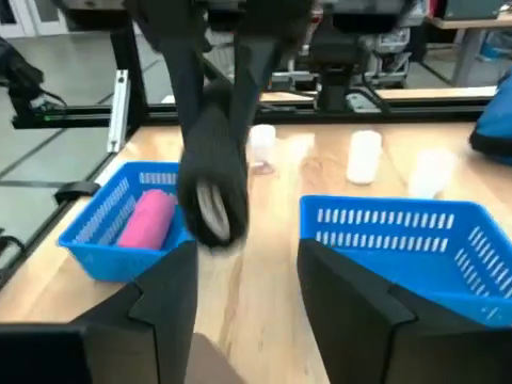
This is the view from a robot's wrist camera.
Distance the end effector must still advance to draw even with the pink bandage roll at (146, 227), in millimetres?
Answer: 213
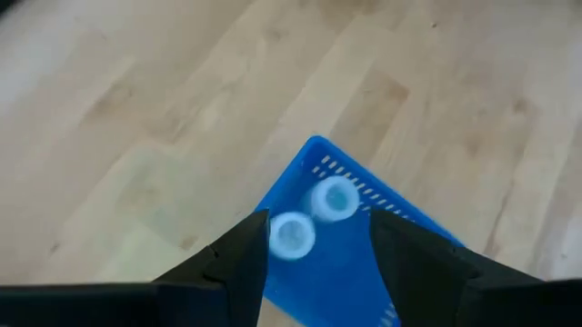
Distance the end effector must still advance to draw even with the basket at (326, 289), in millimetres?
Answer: 102
